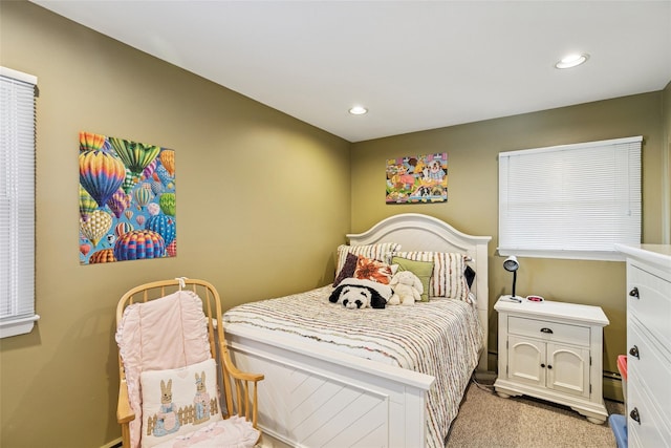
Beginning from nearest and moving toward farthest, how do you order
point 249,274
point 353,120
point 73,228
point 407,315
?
point 73,228, point 407,315, point 249,274, point 353,120

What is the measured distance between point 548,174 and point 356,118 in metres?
1.85

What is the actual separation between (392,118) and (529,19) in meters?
1.56

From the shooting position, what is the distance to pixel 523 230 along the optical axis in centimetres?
302

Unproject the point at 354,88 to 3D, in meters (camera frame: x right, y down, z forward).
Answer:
(0.15, -1.06, 2.52)

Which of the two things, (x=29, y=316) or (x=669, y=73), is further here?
(x=669, y=73)

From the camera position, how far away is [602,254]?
8.77 ft

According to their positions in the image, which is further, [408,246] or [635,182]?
[408,246]

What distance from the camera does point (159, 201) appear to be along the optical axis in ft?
6.89

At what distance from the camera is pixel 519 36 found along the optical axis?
1820mm

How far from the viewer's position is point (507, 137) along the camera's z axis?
3092 millimetres

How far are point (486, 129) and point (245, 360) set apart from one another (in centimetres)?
299

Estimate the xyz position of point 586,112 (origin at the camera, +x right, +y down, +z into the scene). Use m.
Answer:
(2.17, -0.96, 2.76)

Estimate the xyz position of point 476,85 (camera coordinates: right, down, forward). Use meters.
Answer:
(1.08, -1.06, 2.45)

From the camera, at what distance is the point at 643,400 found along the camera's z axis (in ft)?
3.65

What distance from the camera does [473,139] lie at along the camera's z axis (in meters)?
3.27

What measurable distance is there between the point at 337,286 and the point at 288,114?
1707mm

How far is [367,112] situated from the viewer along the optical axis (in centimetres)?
304

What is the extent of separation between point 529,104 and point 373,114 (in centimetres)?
136

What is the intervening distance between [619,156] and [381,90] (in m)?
2.03

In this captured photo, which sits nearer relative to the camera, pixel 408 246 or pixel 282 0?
pixel 282 0

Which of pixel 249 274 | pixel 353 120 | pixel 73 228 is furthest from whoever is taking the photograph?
pixel 353 120

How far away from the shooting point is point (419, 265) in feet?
9.51
